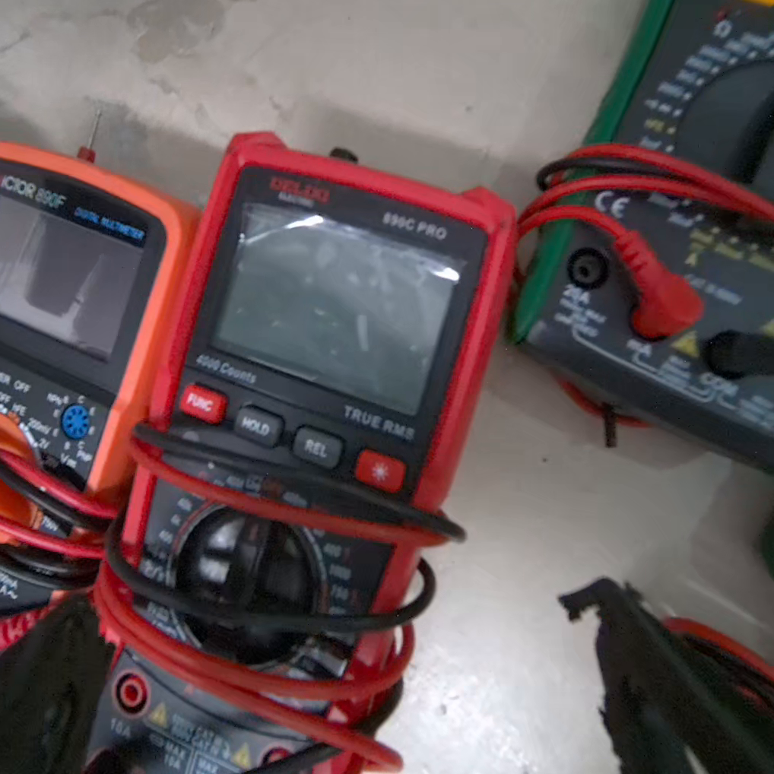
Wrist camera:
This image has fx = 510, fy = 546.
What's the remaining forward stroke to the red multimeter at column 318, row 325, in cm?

6 centimetres.

